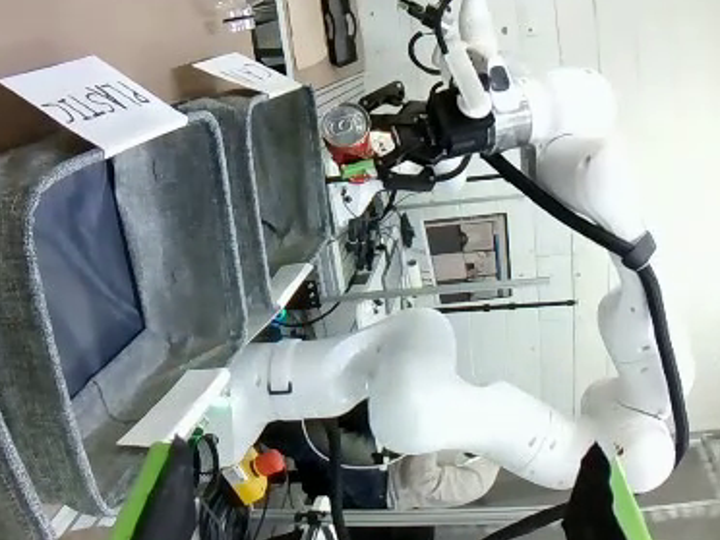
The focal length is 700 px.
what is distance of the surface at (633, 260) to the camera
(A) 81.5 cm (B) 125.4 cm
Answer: A
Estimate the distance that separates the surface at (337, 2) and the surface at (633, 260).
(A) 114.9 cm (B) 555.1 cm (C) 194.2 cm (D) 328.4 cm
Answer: C
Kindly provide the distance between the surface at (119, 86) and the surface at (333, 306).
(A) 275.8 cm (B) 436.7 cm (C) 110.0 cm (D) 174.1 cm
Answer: D
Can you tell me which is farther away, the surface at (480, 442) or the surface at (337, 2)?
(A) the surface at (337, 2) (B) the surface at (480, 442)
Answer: A
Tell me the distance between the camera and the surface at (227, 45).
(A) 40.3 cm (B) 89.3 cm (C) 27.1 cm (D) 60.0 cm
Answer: B
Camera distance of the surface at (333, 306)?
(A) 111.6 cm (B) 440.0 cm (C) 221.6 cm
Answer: C
